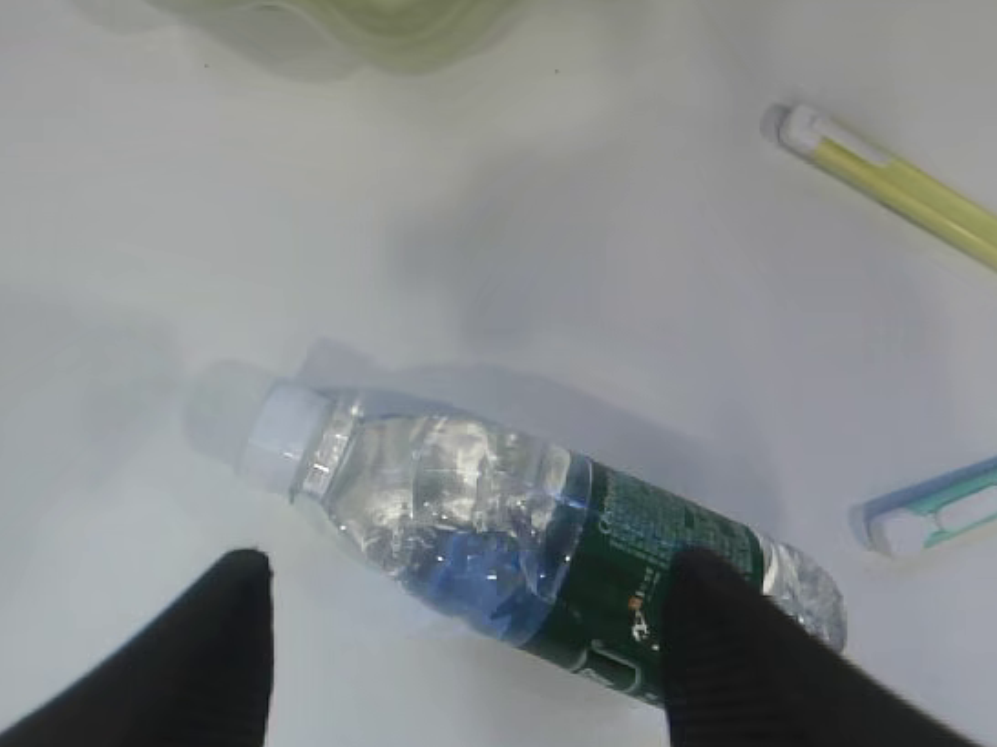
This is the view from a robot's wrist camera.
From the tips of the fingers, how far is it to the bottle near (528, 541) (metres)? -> 0.129 m.
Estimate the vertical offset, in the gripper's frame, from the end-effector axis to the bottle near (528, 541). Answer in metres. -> 0.059 m down.
